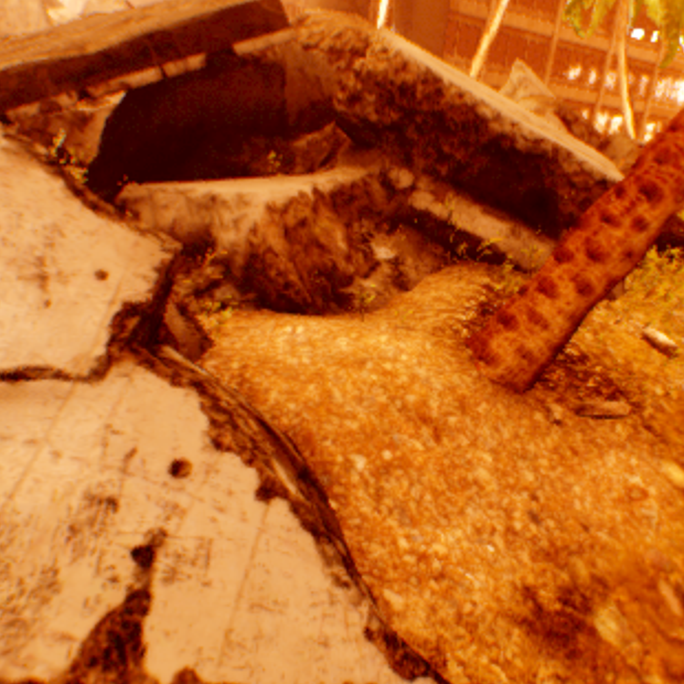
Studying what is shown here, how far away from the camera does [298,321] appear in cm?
456

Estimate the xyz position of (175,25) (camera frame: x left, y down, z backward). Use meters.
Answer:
(1.18, -2.33, -5.58)

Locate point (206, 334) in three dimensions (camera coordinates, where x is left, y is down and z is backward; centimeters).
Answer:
(74, -3, -419)

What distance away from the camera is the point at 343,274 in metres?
5.26

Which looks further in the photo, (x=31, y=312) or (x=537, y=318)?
(x=537, y=318)

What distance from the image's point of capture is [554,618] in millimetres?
3228

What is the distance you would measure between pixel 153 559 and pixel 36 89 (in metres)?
4.23

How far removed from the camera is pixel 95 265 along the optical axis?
111 inches

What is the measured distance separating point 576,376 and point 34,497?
3.66m

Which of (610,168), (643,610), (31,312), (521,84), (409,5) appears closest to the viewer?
(31,312)

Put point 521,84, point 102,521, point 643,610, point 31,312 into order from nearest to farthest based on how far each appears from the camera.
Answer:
point 102,521 < point 31,312 < point 643,610 < point 521,84

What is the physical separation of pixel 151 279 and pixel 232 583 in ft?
4.07

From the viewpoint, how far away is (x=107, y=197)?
24.1 feet

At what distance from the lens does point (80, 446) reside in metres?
2.42

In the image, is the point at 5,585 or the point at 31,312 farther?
the point at 31,312

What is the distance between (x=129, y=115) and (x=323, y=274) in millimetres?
3279

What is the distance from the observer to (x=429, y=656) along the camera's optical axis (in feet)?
9.32

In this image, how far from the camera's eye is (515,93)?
13.1 m

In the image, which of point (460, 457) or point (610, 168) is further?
point (610, 168)

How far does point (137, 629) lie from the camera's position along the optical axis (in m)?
2.06

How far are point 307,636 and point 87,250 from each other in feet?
5.39

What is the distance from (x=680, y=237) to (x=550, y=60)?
118 ft

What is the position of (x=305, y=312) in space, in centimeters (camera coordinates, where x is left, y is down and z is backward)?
(21, -19, -482)
